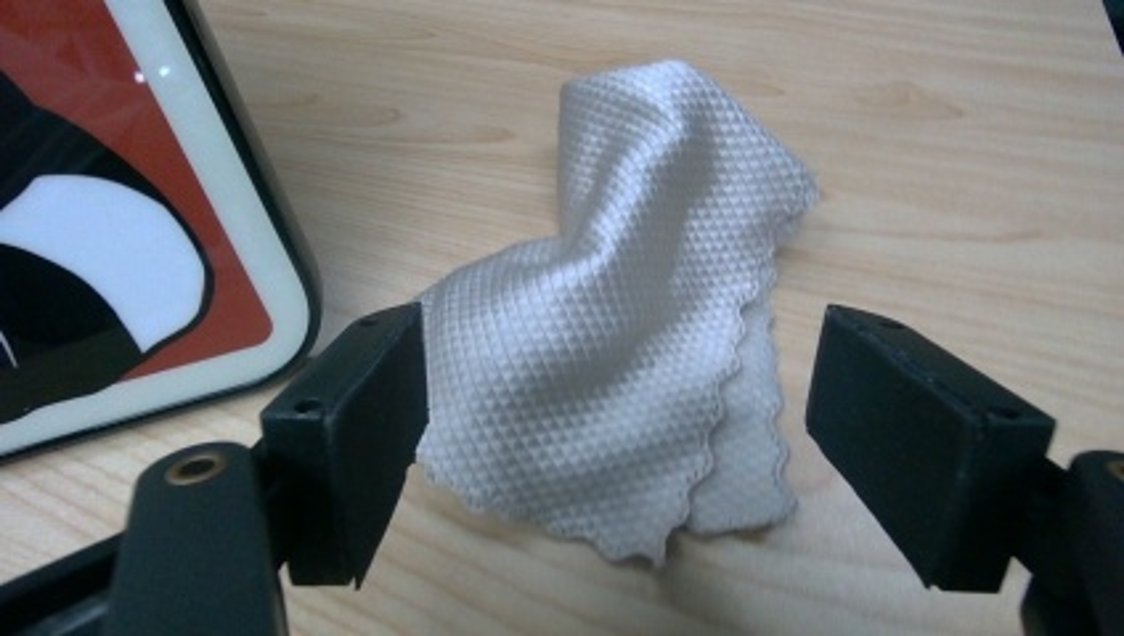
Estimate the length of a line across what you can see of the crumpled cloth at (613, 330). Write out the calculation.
Physical size ≈ 12.4 cm
Opposite edges: (598, 551), (631, 67)
Size in the image = √((631 - 598)² + (551 - 67)²) = 485 px
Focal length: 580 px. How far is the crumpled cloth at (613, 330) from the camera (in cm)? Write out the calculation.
Depth = focal length × physical size / size in the image = 580 × 12.4 / 485 = 14.8 cm
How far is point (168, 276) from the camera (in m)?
0.140
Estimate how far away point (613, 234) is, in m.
0.145
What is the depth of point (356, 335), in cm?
8.6
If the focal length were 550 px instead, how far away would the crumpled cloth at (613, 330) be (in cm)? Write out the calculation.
Depth = focal length × physical size / size in the image = 550 × 12.4 / 485 = 14.1 cm
